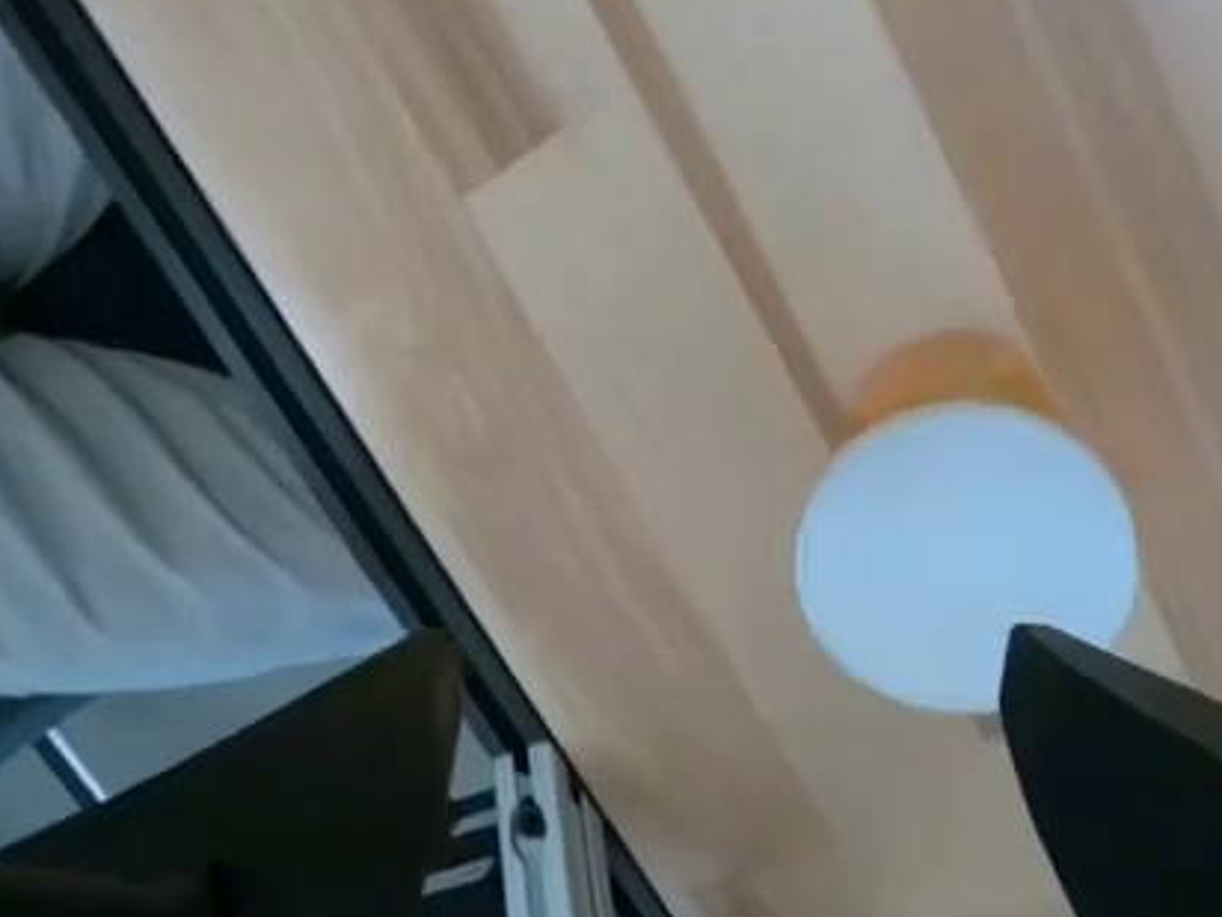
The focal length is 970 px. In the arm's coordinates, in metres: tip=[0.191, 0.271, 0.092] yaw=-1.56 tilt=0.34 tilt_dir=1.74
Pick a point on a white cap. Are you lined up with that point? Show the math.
White cap: pixel (1006, 600)
Spot straight below the gripper: (794, 552)
Gap right in the picture: about 0.029 m
Gap up in the picture: about -0.003 m
Picture right, in the arm's axes = (cos(yaw), sin(yaw)) = (cos(-1.56), sin(-1.56)) = (0.011, -1.000)
Picture up, in the arm's axes = (-sin(yaw), cos(yaw)) = (1.000, 0.011)
Move = gap right * picture right + gap up * picture up = 0.029 * (0.011, -1.000) + (-0.003) * (1.000, 0.011) = (-0.003, -0.029) m
New position = tip + move = (0.191, 0.271) + (-0.003, -0.029) = (0.188, 0.242) m
Length of the move = sqrt((-0.003)^2 + (-0.029)^2) = 0.029 m
Lined up (within 0.02 m)? 0.029 >= 0.02, so no
